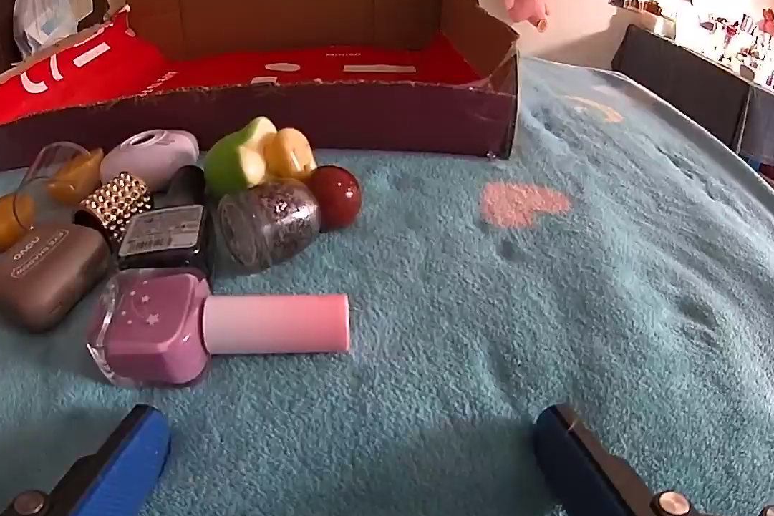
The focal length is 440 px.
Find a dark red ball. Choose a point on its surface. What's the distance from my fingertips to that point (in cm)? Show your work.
Where the fingertips would meet: pixel (355, 407), depth: about 12.9 cm
Dark red ball: pixel (336, 195), depth: about 16.6 cm
Forward = object depth - fingertip depth = 16.6 - 12.9 = 3.7 cm
Right of the fingertips: about -0.7 cm
Down from the fingertips: about -7.1 cm
Straight-line distance = sqrt(forward^2 + right^2 + down^2) = sqrt(3.7^2 + (-0.7)^2 + (-7.1)^2) = 8.0 cm
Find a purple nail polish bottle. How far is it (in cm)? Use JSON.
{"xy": [157, 328], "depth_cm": 11.3}
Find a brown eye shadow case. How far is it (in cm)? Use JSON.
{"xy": [48, 274], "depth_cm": 13.2}
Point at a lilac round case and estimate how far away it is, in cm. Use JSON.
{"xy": [150, 156], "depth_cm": 18.8}
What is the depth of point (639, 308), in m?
0.141
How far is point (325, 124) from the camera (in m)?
0.219
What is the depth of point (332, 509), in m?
0.094
